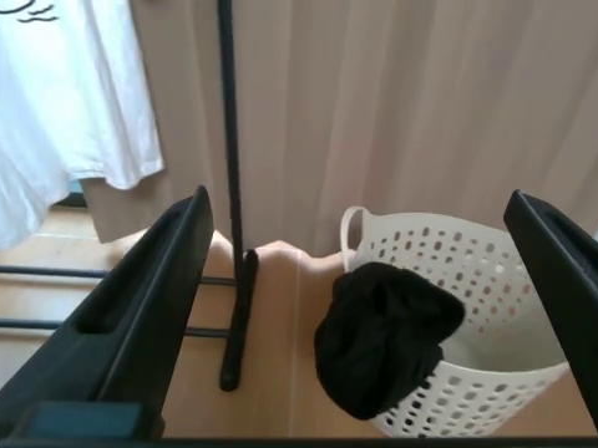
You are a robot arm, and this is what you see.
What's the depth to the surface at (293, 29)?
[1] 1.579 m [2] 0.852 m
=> 2
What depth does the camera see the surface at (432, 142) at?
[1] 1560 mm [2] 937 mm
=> 2
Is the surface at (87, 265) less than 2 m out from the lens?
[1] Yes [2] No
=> 1
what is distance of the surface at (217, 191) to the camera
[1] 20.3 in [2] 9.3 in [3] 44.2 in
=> 3
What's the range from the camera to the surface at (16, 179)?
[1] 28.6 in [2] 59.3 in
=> 1
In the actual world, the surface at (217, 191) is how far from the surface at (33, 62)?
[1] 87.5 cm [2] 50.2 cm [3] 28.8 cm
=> 2
